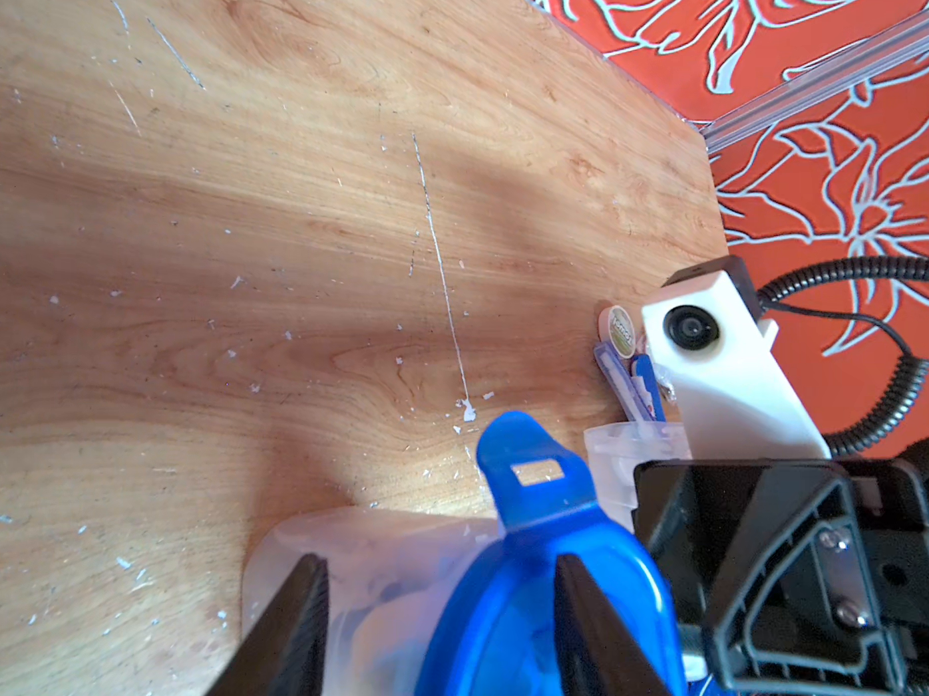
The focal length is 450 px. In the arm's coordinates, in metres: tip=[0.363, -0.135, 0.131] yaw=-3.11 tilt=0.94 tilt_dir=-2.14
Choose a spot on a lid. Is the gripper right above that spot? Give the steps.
Lid: at (498, 629)
Where the gripper would land: (445, 577)
Gap right in the image: about 0.007 m
Gap up in the image: about -0.008 m
Image right, in the arm's axes = (cos(yaw), sin(yaw)) = (cos(-3.11), sin(-3.11)) = (-1.000, -0.032)
Image up, in the arm's axes = (-sin(yaw), cos(yaw)) = (0.032, -1.000)
Move = gap right * image right + gap up * image up = 0.007 * (-1.000, -0.032) + (-0.008) * (0.032, -1.000) = (-0.007, 0.008) m
New position = tip + move = (0.363, -0.135) + (-0.007, 0.008) = (0.356, -0.127) m
Distance to move = sqrt((-0.007)^2 + 0.008^2) = 0.011 m
Lined up (within 0.02 m)? 0.011 < 0.02, so yes
